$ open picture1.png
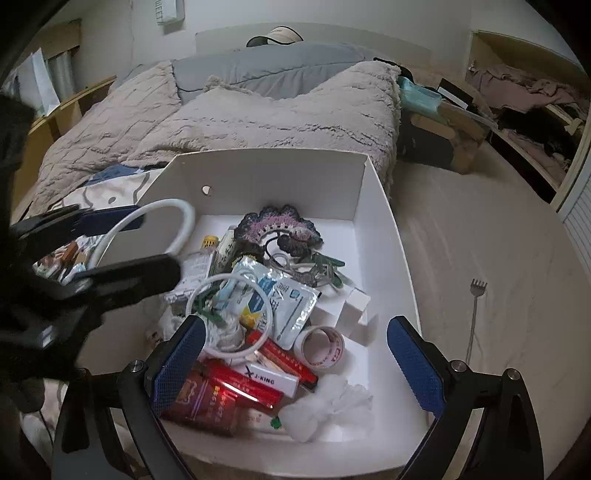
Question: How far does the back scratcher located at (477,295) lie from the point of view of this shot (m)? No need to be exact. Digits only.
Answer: 0.23

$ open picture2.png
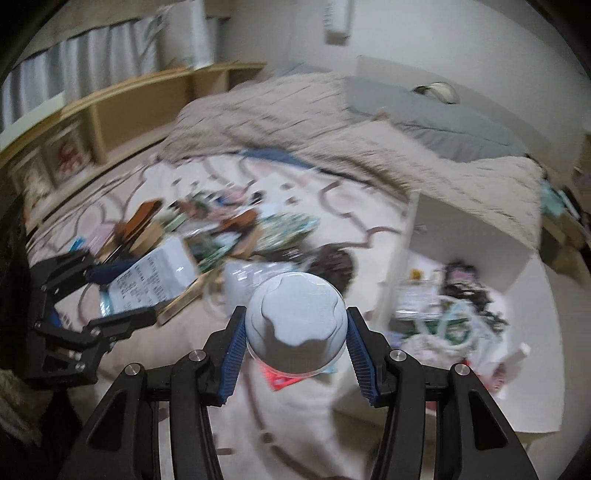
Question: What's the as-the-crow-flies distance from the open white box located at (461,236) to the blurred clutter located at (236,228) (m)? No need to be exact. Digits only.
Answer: 0.35

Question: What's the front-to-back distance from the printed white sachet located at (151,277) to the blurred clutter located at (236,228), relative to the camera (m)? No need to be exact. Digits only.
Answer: 0.19

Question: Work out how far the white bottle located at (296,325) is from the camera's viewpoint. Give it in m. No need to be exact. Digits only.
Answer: 0.09

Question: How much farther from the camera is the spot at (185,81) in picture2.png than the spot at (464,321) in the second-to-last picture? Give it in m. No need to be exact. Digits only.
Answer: 0.63

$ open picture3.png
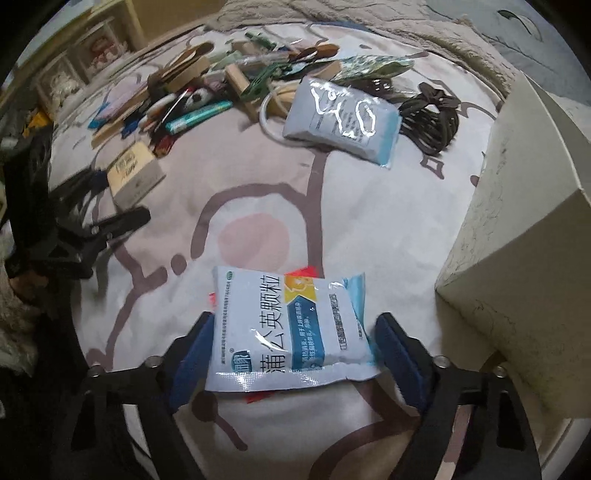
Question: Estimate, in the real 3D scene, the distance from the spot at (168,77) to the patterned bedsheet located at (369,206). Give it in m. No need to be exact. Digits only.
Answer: 0.32

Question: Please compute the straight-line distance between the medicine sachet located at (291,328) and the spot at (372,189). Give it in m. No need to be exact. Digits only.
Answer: 0.11

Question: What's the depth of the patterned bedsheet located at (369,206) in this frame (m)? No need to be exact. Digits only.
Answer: 0.15

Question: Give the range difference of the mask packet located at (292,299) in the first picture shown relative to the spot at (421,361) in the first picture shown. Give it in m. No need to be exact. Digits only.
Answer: 0.13

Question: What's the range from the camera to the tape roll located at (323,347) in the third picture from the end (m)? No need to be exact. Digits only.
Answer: 0.19

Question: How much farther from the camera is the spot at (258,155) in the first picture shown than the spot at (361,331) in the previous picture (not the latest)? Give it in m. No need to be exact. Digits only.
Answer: 0.15

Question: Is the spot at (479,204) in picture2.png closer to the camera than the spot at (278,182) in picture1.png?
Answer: No

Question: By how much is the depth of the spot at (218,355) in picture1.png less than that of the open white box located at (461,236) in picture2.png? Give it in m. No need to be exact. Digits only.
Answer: 0.12

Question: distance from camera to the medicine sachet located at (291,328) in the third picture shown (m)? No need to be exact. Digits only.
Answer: 0.11

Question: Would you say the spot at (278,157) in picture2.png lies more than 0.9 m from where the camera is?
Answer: No

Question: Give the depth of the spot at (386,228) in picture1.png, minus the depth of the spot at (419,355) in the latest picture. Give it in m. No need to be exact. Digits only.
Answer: 0.10

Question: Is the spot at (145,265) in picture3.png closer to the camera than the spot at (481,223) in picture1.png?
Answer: Yes

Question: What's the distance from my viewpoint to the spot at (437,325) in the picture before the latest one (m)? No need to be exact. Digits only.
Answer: 0.20

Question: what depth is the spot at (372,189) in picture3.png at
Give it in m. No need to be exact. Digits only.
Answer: 0.16

